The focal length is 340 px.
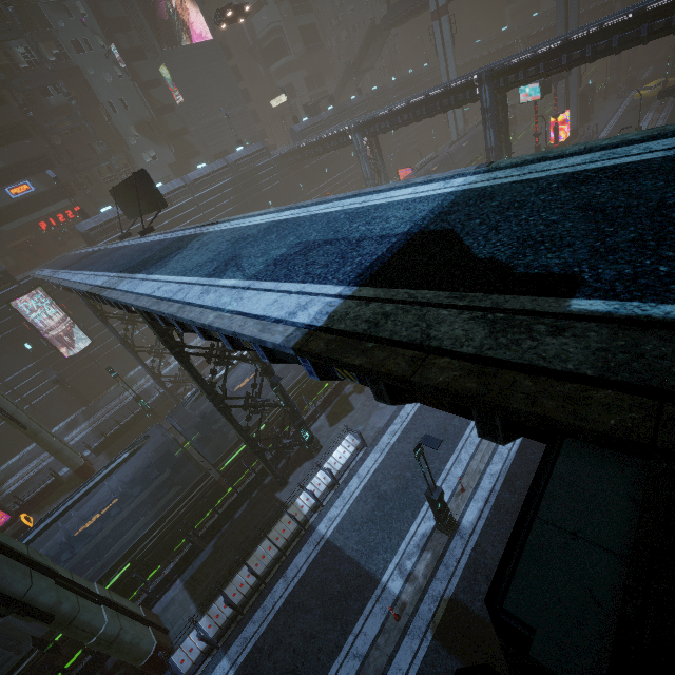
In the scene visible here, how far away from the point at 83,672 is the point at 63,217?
144ft

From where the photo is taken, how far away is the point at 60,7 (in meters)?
36.9

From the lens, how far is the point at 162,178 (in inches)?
1831

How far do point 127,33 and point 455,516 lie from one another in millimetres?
62168

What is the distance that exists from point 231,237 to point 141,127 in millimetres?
48132

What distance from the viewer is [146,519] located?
50.4 feet

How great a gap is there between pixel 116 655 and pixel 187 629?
2173mm

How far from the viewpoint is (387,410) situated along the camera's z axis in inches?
727

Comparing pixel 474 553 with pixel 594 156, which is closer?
pixel 594 156

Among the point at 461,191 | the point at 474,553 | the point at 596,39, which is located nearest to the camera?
the point at 461,191

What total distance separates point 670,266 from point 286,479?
57.7 feet

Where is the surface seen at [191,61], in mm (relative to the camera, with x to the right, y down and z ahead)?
(-19598, -37003, 45281)

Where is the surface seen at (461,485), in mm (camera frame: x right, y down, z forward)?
(4925, 5890, 13414)

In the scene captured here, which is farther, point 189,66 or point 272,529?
point 189,66

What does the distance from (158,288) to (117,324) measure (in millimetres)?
32366

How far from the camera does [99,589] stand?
1205 centimetres

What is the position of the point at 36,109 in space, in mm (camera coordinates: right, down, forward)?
(-32760, -24843, 36719)

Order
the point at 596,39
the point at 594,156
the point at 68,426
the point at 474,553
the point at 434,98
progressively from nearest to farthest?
1. the point at 594,156
2. the point at 474,553
3. the point at 596,39
4. the point at 434,98
5. the point at 68,426

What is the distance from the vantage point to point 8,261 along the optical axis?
122 ft

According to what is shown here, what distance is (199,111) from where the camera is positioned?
4694 cm

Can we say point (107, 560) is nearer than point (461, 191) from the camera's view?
No

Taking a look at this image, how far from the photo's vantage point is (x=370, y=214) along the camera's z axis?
5961 mm

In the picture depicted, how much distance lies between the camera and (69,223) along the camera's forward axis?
40094mm
